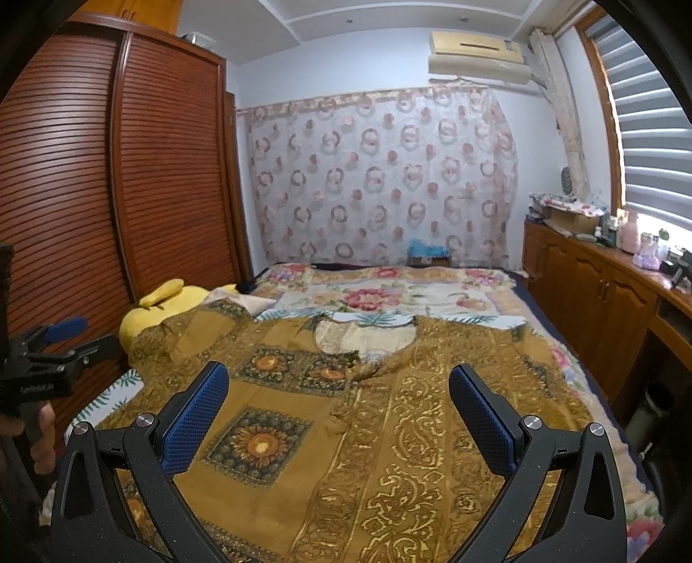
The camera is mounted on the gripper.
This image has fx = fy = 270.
Operator: Estimate the camera's range to point column 472, row 105.
Robot: Its depth is about 155.3cm.
Operator: What's the distance to point column 315, row 505 from the camera position?
Robot: Maybe 16.2cm.
Operator: Distance of point column 221, row 330 from camera < 90cm? Answer yes or no.
Robot: Yes
Operator: What is the depth value of point column 418, row 399?
Robot: About 27.7cm.
Operator: Does the camera see point column 158, row 301 from a shorter distance than point column 395, row 465? Answer yes or no.
Robot: No
Operator: Any idea how far point column 418, row 399 is from point column 472, row 105?
Robot: They're about 223.9cm apart.
Operator: How far away does point column 225, row 121 sit from the point where this was shot?
Robot: 118.0cm or so.
